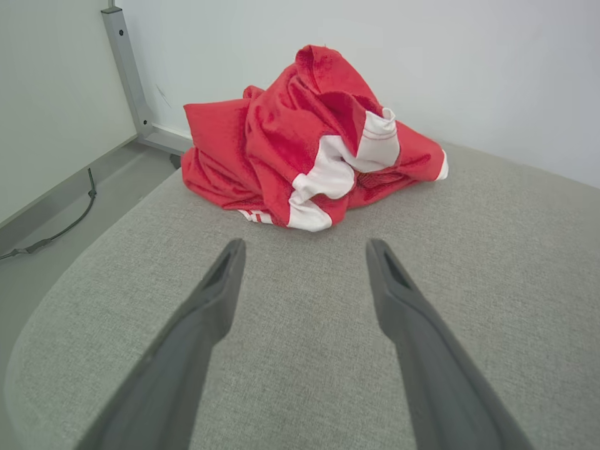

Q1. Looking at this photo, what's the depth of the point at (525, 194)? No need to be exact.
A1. approximately 0.34 m

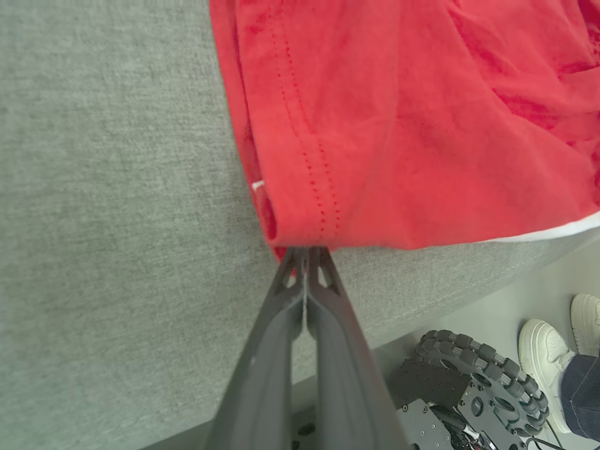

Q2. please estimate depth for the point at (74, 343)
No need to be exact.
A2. approximately 0.09 m

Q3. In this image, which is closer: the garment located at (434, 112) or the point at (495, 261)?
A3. the garment located at (434, 112)

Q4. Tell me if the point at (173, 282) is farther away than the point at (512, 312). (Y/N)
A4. N

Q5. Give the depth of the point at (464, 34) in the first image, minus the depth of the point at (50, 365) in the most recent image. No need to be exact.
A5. 0.38 m

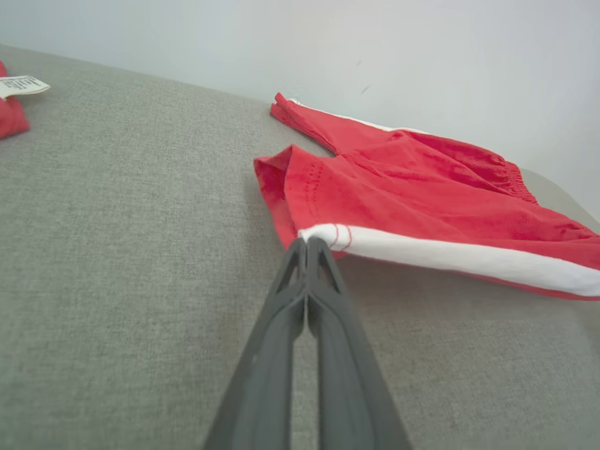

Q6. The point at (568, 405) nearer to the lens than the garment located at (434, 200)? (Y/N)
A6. Y

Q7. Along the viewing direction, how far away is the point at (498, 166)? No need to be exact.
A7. approximately 0.34 m

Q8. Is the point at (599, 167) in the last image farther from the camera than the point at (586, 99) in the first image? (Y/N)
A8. Y

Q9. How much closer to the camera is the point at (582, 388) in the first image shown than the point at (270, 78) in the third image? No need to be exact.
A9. 0.27 m

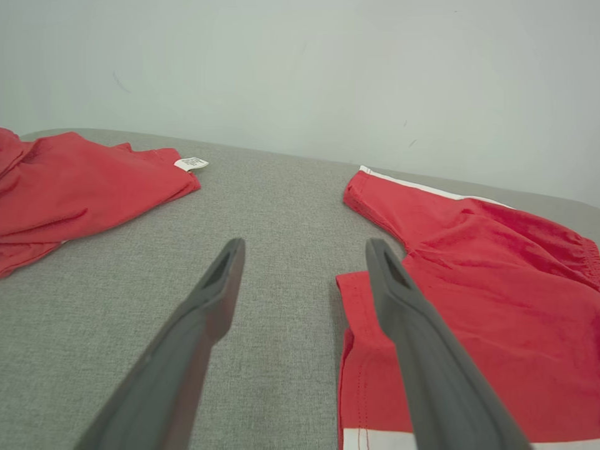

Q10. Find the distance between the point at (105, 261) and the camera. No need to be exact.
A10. approximately 0.24 m

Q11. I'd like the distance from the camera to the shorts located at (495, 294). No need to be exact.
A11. approximately 0.28 m

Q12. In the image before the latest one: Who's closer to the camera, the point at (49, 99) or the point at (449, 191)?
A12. the point at (49, 99)

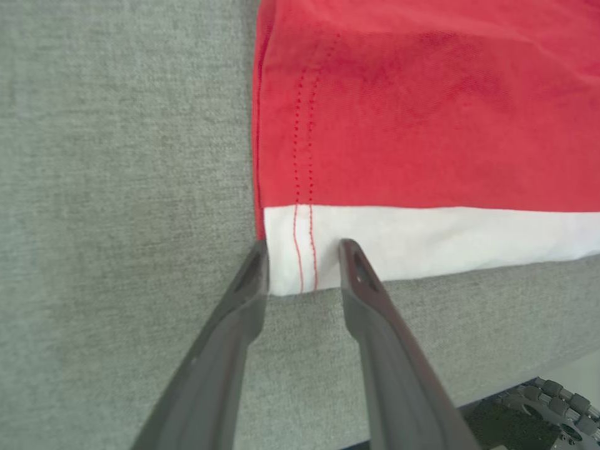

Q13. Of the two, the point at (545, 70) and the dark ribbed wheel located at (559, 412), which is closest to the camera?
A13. the point at (545, 70)

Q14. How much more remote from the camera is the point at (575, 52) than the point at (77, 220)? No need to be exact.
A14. approximately 0.06 m

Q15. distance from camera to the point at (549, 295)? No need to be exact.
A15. approximately 0.14 m

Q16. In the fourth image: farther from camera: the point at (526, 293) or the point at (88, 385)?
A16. the point at (526, 293)

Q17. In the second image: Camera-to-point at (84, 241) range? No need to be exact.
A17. approximately 0.08 m

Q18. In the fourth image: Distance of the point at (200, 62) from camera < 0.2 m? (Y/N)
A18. N

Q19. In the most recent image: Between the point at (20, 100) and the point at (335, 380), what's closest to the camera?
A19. the point at (20, 100)

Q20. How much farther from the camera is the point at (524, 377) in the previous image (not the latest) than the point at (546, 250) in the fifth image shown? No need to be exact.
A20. 0.09 m

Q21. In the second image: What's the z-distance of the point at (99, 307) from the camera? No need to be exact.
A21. approximately 0.09 m

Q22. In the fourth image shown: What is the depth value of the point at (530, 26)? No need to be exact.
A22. approximately 0.51 m

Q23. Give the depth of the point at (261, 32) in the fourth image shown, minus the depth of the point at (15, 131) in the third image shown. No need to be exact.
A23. 0.32 m

